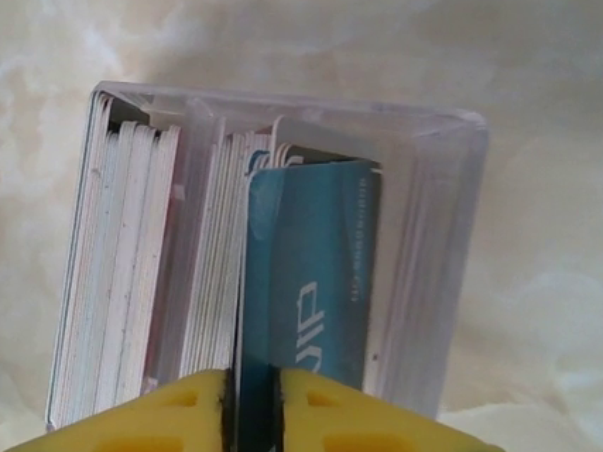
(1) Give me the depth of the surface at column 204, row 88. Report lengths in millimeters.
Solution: 185 mm.
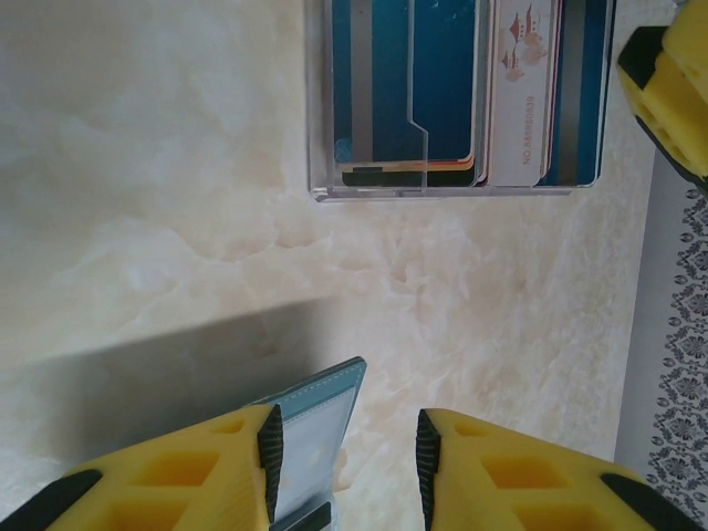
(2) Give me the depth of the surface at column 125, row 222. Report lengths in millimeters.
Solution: 134 mm.
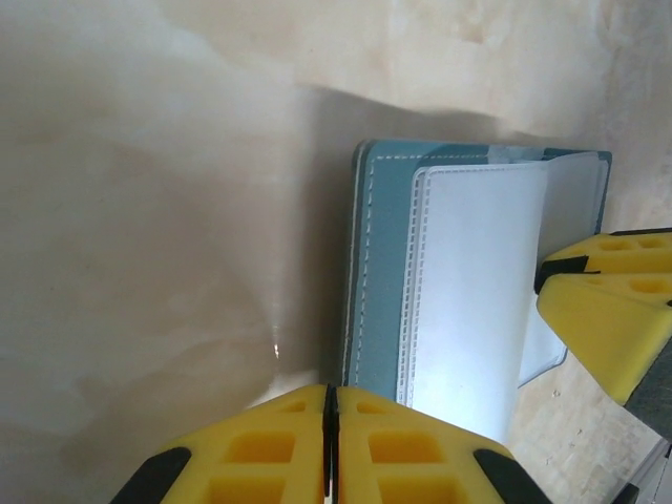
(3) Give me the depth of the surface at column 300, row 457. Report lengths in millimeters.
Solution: 61 mm.
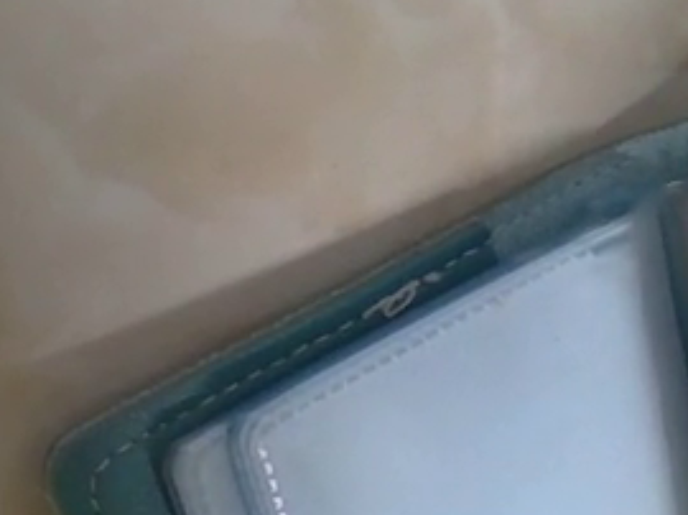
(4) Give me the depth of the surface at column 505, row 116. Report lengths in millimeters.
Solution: 124 mm.
